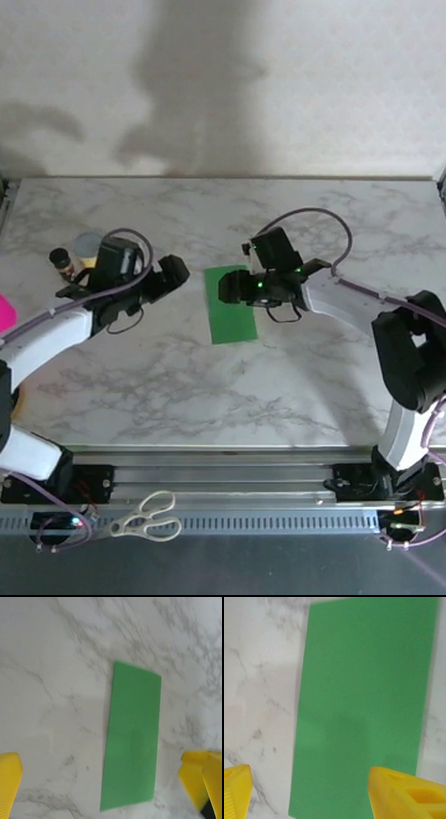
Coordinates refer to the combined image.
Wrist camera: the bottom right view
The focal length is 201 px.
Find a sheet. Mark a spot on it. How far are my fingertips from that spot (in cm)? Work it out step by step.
Where the fingertips would meet: pixel (310, 776), depth ≈ 9.3 cm
Sheet: pixel (365, 702), depth ≈ 15.5 cm
Forward = object depth - fingertip depth = 15.5 - 9.3 = 6.2 cm
Right of the fingertips ≈ 4.3 cm
Down from the fingertips ≈ -3.3 cm
Total distance = sqrt(forward^2 + right^2 + down^2) = sqrt(6.2^2 + 4.3^2 + (-3.3)^2) = 8.2 cm
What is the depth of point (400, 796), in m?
0.06
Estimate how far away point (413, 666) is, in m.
0.14
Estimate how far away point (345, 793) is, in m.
0.16
